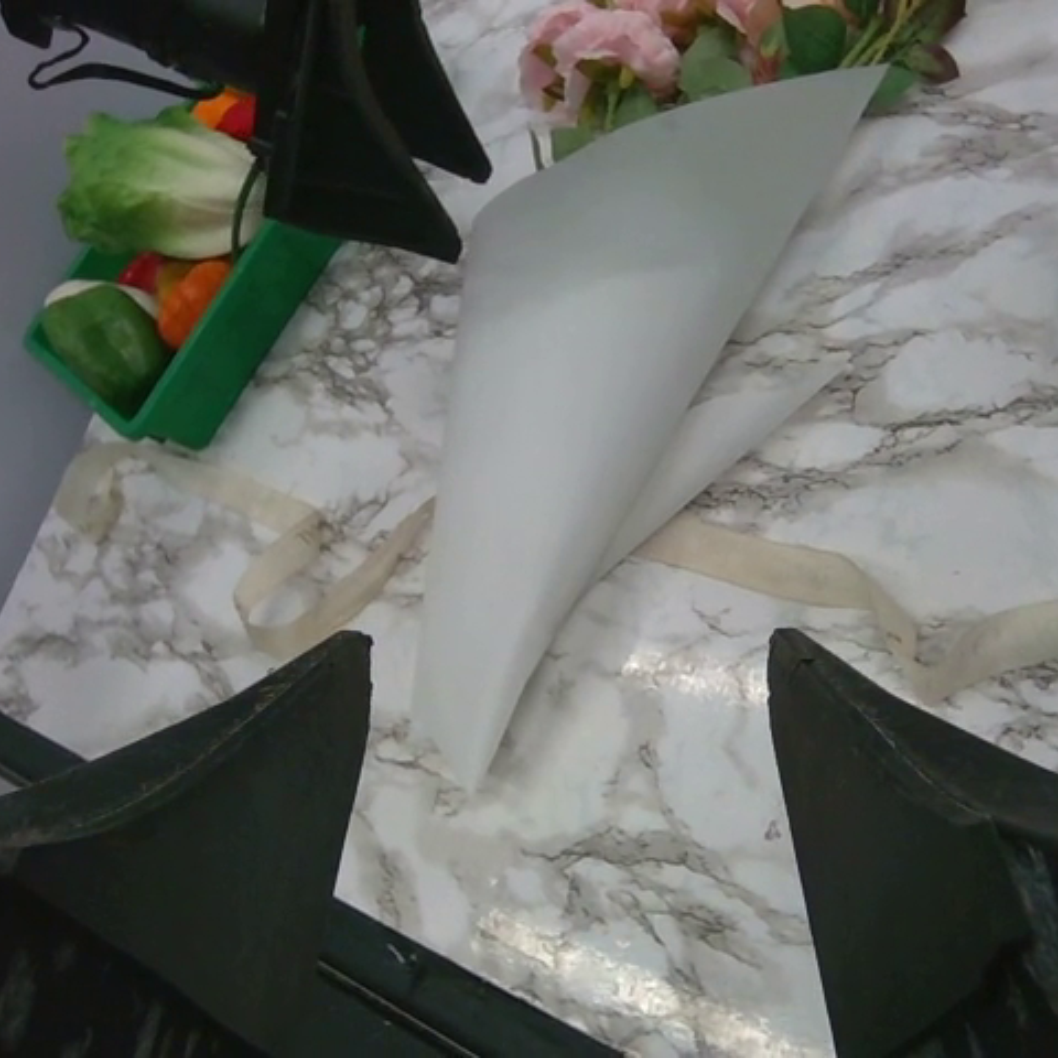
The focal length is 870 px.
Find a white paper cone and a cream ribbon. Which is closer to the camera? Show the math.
White paper cone: at (618, 265), depth ≈ 42.8 cm
Cream ribbon: at (1032, 633), depth ≈ 35.0 cm
Compare the depths: 35.0 < 42.8
Answer: cream ribbon
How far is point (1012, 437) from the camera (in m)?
0.382
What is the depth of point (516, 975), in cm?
40.3
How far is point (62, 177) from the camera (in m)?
0.750
